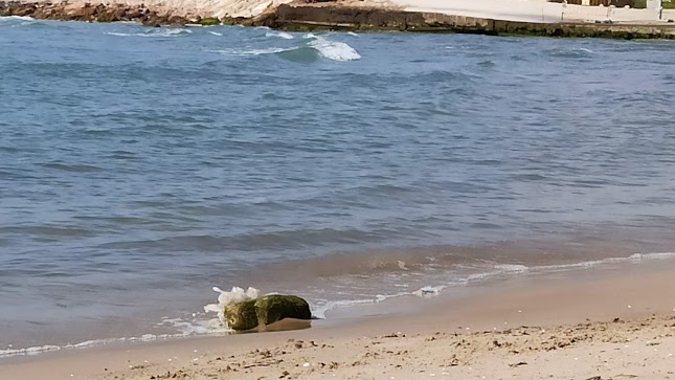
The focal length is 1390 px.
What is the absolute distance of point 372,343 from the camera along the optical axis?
8045 mm

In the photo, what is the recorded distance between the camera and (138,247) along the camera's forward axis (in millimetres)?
11413

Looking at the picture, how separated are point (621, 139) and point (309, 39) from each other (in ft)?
122

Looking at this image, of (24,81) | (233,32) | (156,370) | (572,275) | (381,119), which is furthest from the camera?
(233,32)

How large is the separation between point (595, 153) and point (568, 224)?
638cm

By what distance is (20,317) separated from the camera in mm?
8715

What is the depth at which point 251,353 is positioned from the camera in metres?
7.79

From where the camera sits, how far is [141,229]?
12224 millimetres

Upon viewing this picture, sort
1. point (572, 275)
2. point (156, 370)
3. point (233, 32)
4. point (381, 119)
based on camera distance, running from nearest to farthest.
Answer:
point (156, 370) < point (572, 275) < point (381, 119) < point (233, 32)

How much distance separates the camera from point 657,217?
13.9 meters

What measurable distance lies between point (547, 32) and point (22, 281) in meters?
52.0

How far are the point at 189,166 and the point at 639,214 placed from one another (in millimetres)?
5532

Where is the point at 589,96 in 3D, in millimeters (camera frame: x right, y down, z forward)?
(5151, -1918, 29771)

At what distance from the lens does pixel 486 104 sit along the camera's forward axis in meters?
27.8

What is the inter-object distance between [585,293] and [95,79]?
82.7 ft

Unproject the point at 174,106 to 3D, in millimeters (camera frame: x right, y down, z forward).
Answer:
(-3078, -1588, 26105)

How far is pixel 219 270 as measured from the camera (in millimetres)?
10576

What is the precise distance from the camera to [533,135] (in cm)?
2168

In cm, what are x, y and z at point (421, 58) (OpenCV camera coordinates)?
(264, -424, 4559)

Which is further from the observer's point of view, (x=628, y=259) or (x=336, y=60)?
(x=336, y=60)

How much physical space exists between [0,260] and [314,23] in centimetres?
6357

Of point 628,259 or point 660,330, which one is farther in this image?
point 628,259
